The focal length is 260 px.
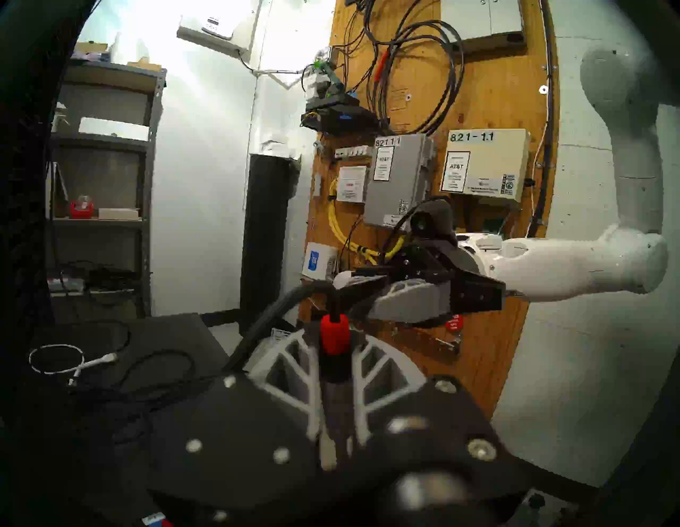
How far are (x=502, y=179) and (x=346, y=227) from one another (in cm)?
80.3

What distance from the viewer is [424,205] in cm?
23.9

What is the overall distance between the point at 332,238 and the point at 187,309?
112.1 centimetres

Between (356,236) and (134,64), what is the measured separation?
1.394 metres

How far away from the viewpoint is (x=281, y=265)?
1.871 meters

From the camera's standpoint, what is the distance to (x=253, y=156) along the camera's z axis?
161.4cm

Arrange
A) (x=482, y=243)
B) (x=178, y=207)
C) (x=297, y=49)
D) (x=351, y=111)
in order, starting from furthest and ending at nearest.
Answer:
(x=297, y=49) > (x=178, y=207) > (x=351, y=111) > (x=482, y=243)

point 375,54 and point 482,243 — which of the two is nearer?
point 482,243

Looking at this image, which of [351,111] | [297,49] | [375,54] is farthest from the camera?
[297,49]

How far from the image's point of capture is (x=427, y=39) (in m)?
0.989

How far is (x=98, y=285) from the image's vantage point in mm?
1085

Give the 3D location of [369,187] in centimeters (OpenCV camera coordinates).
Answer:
(13.3, -31.8, 109.1)

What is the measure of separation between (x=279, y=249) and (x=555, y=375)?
1.642 meters

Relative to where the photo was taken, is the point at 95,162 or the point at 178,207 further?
the point at 178,207

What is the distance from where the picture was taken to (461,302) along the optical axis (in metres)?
0.204

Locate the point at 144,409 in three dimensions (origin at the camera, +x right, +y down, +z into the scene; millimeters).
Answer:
(-234, 178, 266)

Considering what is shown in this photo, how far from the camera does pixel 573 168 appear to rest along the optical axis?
2.295 ft

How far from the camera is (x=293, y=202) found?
1.759 m

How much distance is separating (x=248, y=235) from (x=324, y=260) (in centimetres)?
61.8

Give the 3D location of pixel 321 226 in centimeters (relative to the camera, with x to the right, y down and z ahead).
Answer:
(-9.6, -21.0, 153.5)

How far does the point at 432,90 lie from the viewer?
39.65 inches

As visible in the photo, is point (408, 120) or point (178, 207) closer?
point (408, 120)

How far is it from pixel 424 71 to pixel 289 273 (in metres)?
1.414
